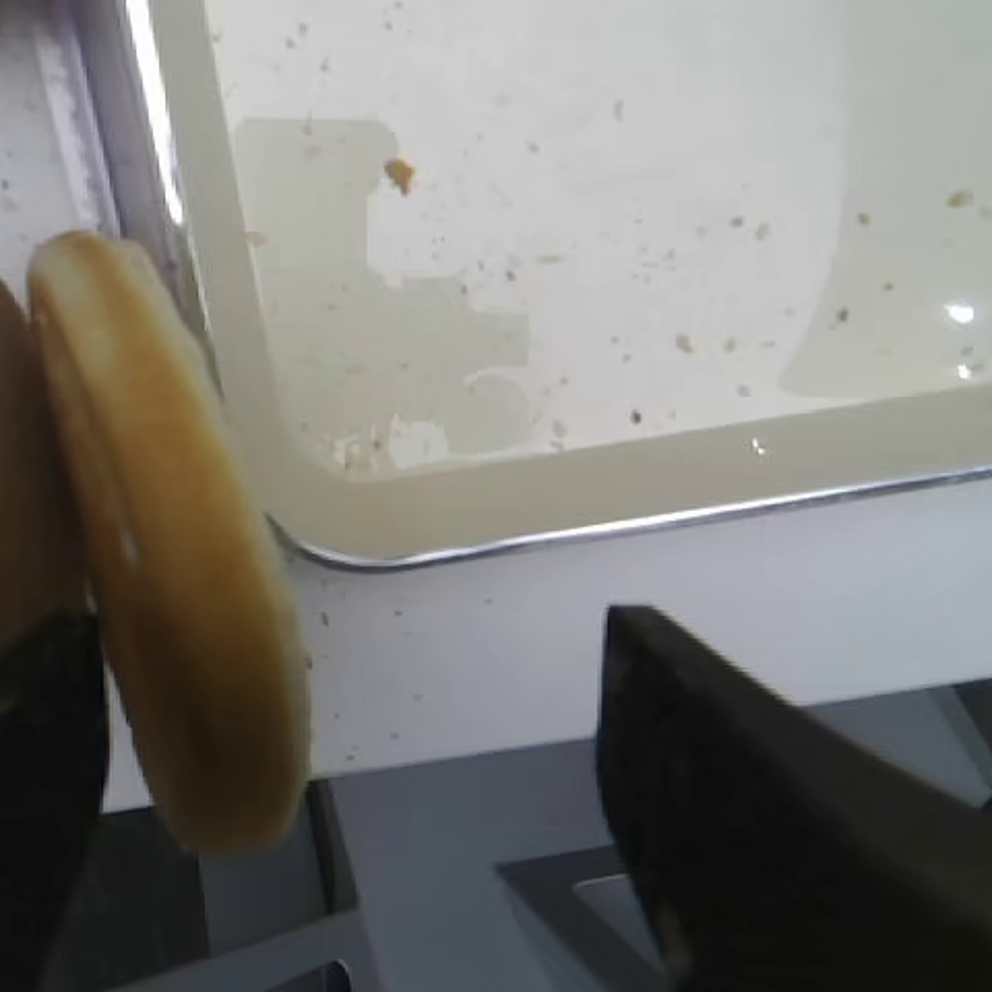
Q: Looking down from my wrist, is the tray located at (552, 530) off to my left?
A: no
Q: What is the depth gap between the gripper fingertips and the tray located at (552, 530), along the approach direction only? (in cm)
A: approx. 7.1 centimeters
